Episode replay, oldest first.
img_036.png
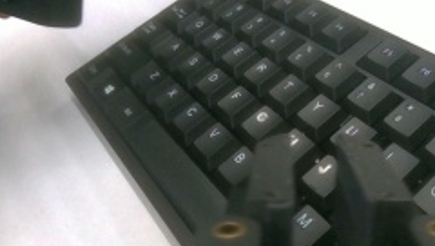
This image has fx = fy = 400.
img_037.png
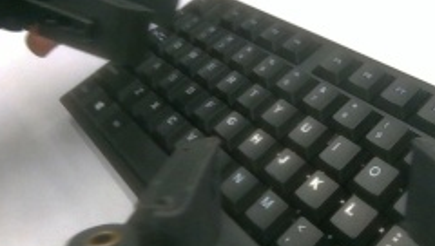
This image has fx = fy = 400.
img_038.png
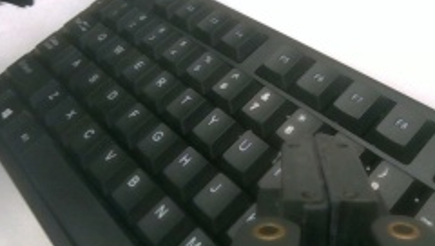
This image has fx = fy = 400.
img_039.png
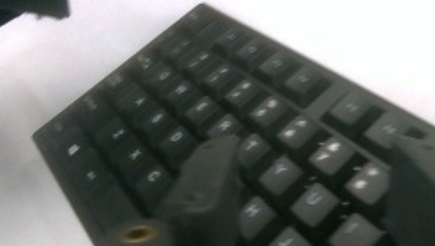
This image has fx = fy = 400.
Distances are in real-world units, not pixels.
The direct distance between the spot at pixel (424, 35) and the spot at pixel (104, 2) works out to 25.0 cm.
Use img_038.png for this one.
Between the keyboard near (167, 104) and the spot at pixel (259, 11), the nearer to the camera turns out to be the keyboard near (167, 104).
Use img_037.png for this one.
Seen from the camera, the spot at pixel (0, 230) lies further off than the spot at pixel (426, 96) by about 6.7 cm.
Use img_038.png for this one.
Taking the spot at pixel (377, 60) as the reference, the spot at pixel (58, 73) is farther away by 3.9 cm.
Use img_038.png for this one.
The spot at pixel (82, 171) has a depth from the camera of 17.4 cm.
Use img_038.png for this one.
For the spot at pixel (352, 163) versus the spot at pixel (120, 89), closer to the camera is the spot at pixel (352, 163).
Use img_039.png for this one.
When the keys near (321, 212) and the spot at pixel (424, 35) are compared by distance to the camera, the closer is the keys near (321, 212).
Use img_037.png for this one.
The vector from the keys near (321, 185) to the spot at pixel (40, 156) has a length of 18.3 cm.
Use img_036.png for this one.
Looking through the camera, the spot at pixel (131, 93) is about 20.7 cm away.
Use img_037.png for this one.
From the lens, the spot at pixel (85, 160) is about 24.2 cm away.
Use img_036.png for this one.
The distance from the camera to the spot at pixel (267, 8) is 21.5 cm.
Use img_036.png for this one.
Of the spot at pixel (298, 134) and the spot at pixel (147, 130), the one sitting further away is the spot at pixel (147, 130).
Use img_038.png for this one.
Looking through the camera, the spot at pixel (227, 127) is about 15.3 cm away.
